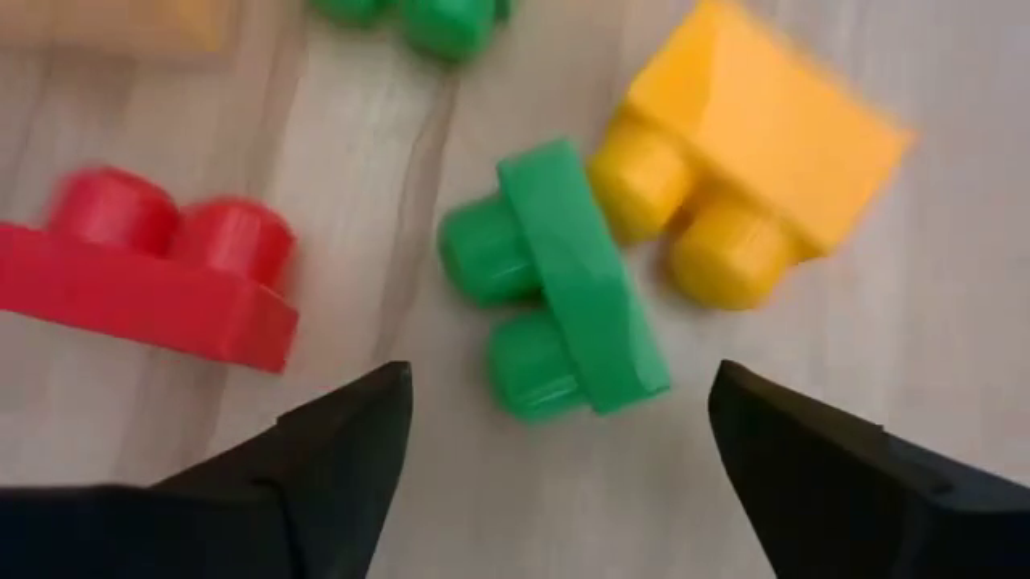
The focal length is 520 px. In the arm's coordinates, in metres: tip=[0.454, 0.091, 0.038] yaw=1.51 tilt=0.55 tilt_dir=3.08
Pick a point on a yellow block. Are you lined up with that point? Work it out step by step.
Yellow block: at (749, 145)
Going straight down, the gripper lands at: (562, 381)
Error right in the picture ≈ 0.044 m
Error up in the picture ≈ 0.055 m
Picture right, in the arm's axes = (cos(yaw), sin(yaw)) = (cos(1.51), sin(1.51)) = (0.061, 0.998)
Picture up, in the arm's axes = (-sin(yaw), cos(yaw)) = (-0.998, 0.061)
Move = error right * picture right + error up * picture up = 0.044 * (0.061, 0.998) + 0.055 * (-0.998, 0.061) = (-0.052, 0.047) m
Target = tip + move = (0.454, 0.091) + (-0.052, 0.047) = (0.402, 0.138) m
Distance to move = sqrt((-0.052)^2 + 0.047^2) = 0.070 m
Lined up (within 0.02 m)? 0.070 >= 0.02, so no
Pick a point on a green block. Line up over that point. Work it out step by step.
Green block: at (556, 303)
Going straight down, the gripper lands at: (562, 381)
Error right in the picture ≈ -0.002 m
Error up in the picture ≈ 0.018 m
Picture right, in the arm's axes = (cos(yaw), sin(yaw)) = (cos(1.51), sin(1.51)) = (0.061, 0.998)
Picture up, in the arm's axes = (-sin(yaw), cos(yaw)) = (-0.998, 0.061)
Move = error right * picture right + error up * picture up = -0.002 * (0.061, 0.998) + 0.018 * (-0.998, 0.061) = (-0.018, -0.001) m
Target = tip + move = (0.454, 0.091) + (-0.018, -0.001) = (0.436, 0.090) m
Distance to move = sqrt((-0.018)^2 + (-0.001)^2) = 0.018 m
Lined up to begin with (within 0.02 m)? 0.018 < 0.02, so yes
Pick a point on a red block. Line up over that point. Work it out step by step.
Red block: at (153, 274)
Going straight down, the gripper lands at: (562, 381)
Error right in the picture ≈ -0.090 m
Error up in the picture ≈ 0.023 m
Picture right, in the arm's axes = (cos(yaw), sin(yaw)) = (cos(1.51), sin(1.51)) = (0.061, 0.998)
Picture up, in the arm's axes = (-sin(yaw), cos(yaw)) = (-0.998, 0.061)
Move = error right * picture right + error up * picture up = -0.090 * (0.061, 0.998) + 0.023 * (-0.998, 0.061) = (-0.028, -0.088) m
Target = tip + move = (0.454, 0.091) + (-0.028, -0.088) = (0.426, 0.003) m
Distance to move = sqrt((-0.028)^2 + (-0.088)^2) = 0.092 m
Lined up to begin with (within 0.02 m)? 0.092 >= 0.02, so no
